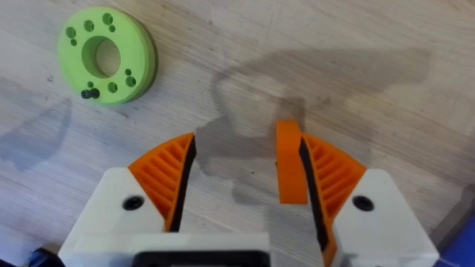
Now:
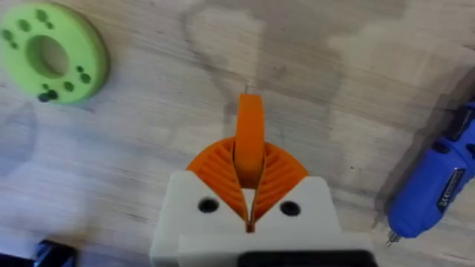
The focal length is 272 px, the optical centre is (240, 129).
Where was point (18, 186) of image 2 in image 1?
[33, 185]
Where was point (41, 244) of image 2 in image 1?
[36, 252]
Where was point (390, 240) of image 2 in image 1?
out of view
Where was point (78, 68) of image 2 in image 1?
[126, 71]
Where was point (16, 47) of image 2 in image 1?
[75, 44]
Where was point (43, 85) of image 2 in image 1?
[88, 83]
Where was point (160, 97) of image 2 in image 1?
[198, 112]
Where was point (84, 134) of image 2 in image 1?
[113, 139]
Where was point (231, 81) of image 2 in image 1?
[273, 106]
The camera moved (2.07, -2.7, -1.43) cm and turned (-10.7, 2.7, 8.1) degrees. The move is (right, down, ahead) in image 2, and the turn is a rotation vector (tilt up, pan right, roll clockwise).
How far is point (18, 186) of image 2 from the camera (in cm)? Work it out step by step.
In image 1: (33, 185)
Lens distortion: small
Corrected for the turn = (33, 185) rotated by (10.7, -2.7, -8.1) degrees = (25, 164)
Parallax in y = 164 - 186 = -22 px
Pixels from centre = 164 - 129 = 35 px
Depth = (focal length · move down - pixels from centre · move ahead) / parallax = (272 · (-2.7) - 35 · (-1.43)) / (-22) = (-734.4 - (-50.05)) / (-22) = -684.35 / (-22) = 31.1 cm
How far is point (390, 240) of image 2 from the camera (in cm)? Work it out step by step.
In image 1: out of view, so can't triangulate
Estimated depth ≈ 35.9 cm
